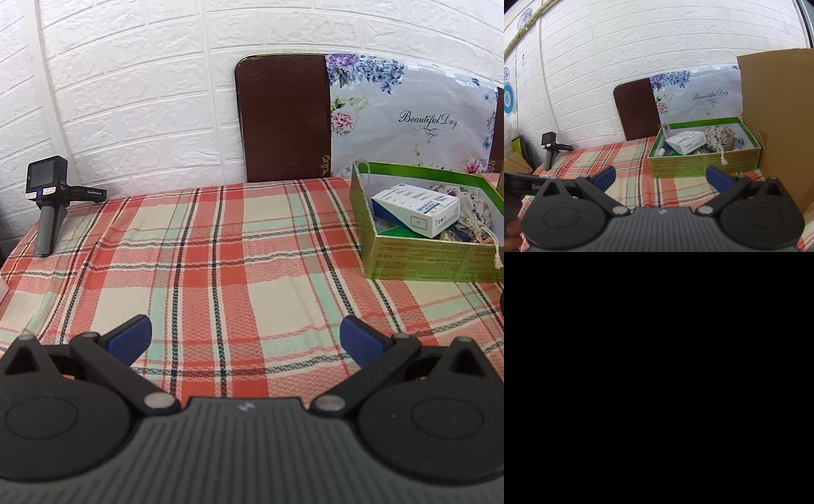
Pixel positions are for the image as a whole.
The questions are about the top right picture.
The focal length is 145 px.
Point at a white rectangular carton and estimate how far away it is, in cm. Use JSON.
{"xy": [686, 142], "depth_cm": 34.7}
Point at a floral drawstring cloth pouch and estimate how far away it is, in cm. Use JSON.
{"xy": [719, 136], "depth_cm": 34.7}
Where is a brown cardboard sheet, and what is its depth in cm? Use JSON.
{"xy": [779, 120], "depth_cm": 19.3}
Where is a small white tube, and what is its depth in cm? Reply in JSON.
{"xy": [661, 152], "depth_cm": 41.4}
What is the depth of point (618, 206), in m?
0.059
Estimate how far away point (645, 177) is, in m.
0.371
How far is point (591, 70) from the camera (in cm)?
53.3
